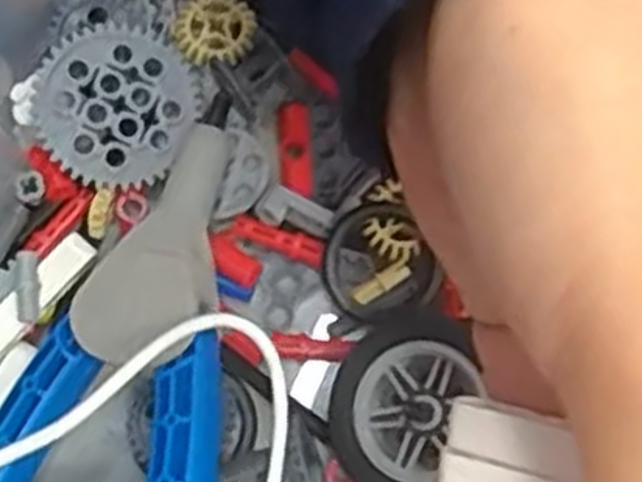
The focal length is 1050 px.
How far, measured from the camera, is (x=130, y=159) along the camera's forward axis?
25.5cm

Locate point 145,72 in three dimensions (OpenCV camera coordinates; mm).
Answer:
(-43, -42, 256)

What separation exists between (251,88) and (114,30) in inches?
1.42

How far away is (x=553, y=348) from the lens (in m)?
0.13

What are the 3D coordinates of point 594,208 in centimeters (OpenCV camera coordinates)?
(3.3, -0.4, 12.3)

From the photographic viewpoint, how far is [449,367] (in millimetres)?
233

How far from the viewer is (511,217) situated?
0.13 metres

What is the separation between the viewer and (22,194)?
25.5 cm

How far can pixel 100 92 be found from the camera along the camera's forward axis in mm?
252

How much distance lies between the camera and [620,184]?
124 millimetres

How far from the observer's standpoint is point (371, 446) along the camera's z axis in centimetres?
23.2

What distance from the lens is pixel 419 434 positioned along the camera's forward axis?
0.23 m

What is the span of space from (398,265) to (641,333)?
0.14 meters

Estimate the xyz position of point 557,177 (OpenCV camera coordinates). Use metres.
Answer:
(0.028, -0.008, 0.125)
